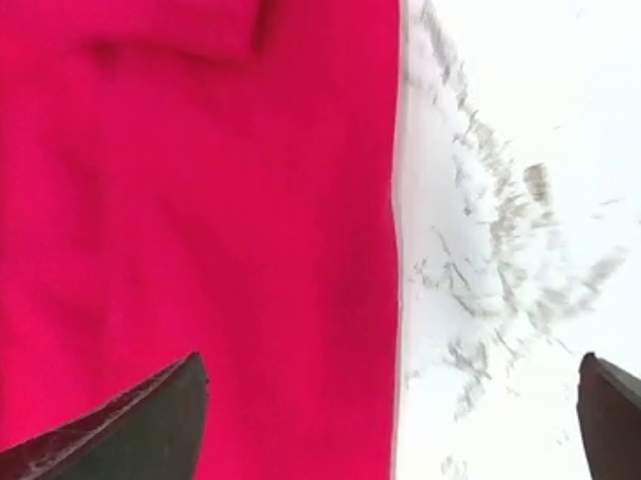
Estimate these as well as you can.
how much to nudge the hand left or right for the red cloth at (119, 70)
Answer:
left: 3.6 inches
What's the remaining forward stroke to the red cloth at (119, 70)?
Answer:
4.8 inches
